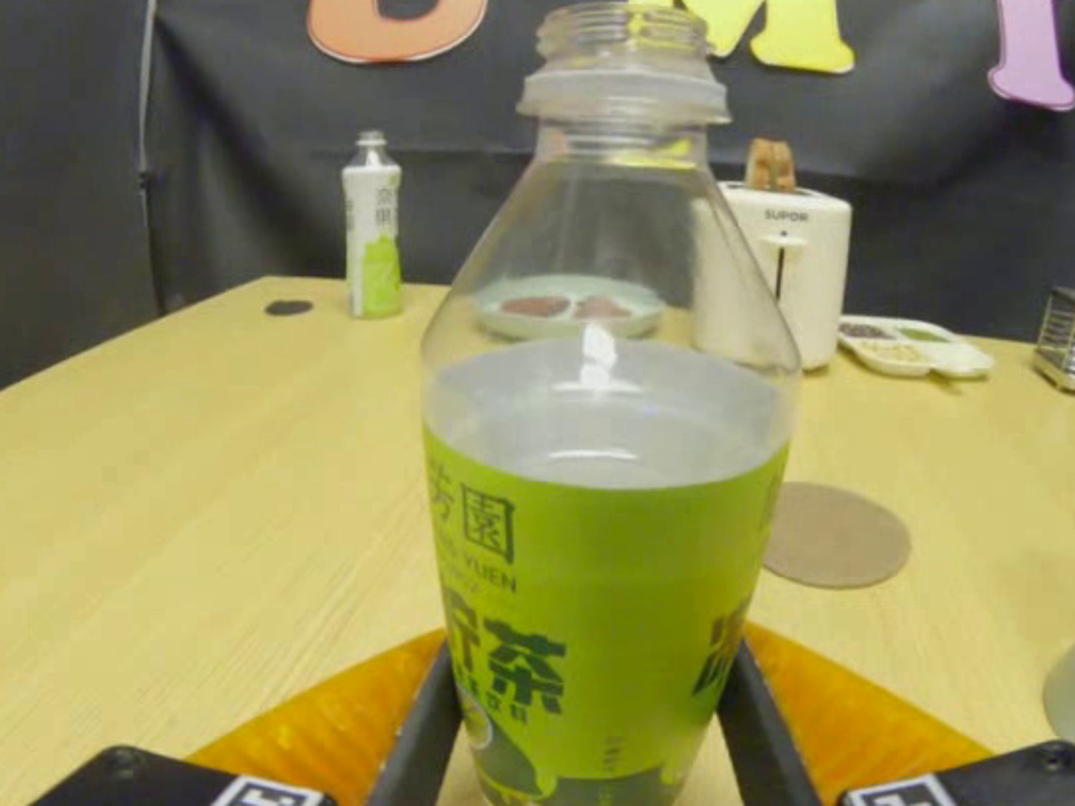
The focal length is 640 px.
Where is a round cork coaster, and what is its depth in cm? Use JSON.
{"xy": [841, 542], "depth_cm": 27.9}
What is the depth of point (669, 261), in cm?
8.7
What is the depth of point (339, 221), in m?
0.78
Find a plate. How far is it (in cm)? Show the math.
Position in the image: (530, 307)
Edge pixels: (476, 309), (663, 302)
Size in pixels = √((663 - 476)² + (309 - 302)²) = 187 px
Physical size ≈ 2.6 cm
Distance = focal length · physical size / size in pixels = 640 · 2.6 / 187 = 8.9 cm
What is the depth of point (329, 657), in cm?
19.4
